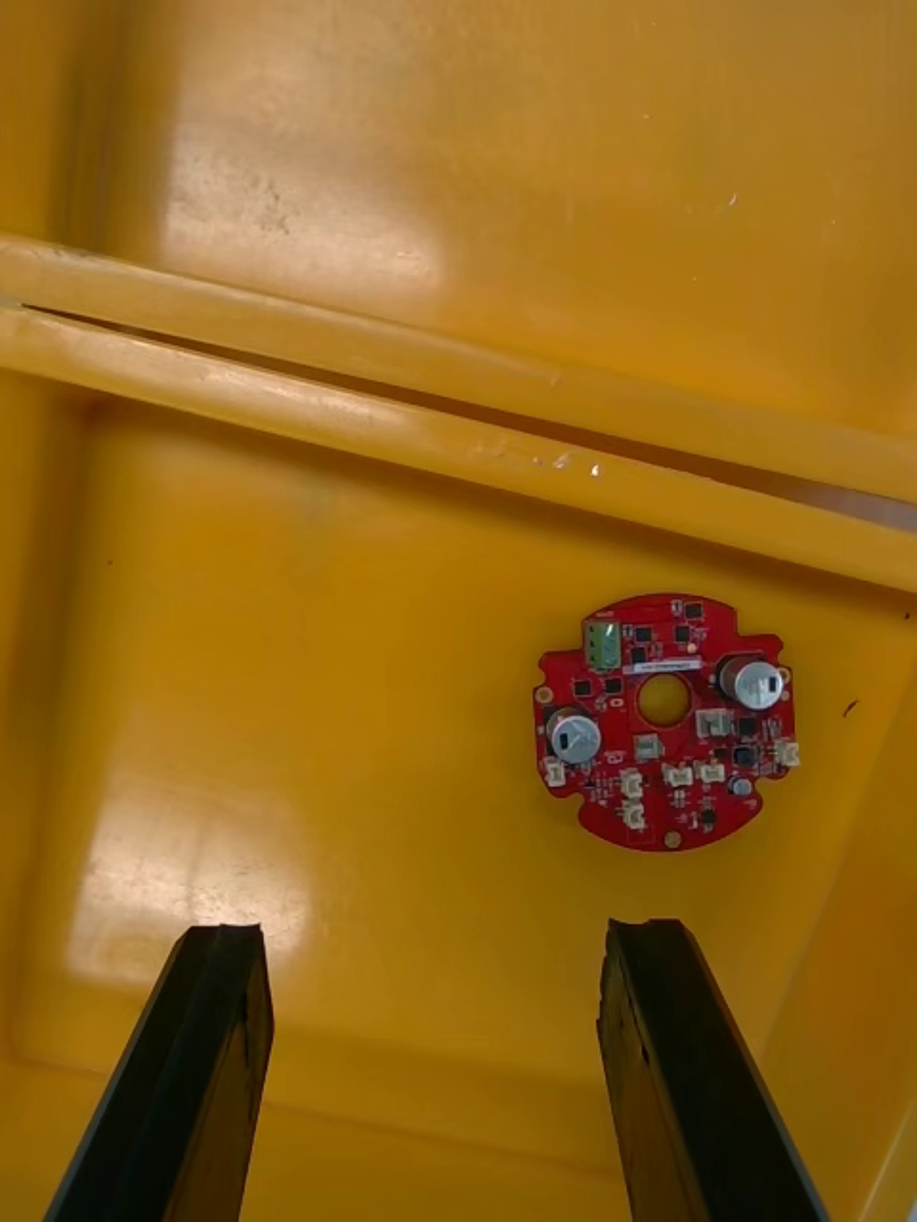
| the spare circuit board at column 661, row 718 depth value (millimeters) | 266 |
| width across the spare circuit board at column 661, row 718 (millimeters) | 91 |
